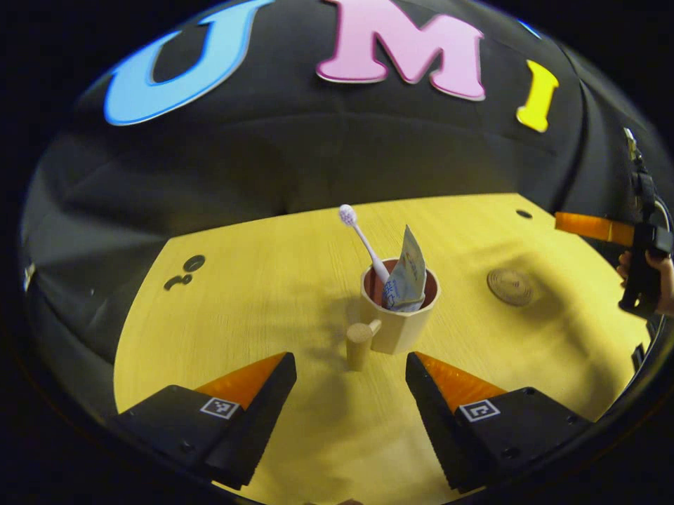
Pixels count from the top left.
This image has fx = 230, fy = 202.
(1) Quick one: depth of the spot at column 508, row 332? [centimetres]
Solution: 22.0
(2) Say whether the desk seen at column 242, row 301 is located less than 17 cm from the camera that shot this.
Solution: no
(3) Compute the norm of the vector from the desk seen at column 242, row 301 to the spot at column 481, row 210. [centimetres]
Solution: 57.3
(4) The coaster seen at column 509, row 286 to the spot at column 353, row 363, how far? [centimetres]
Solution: 28.3
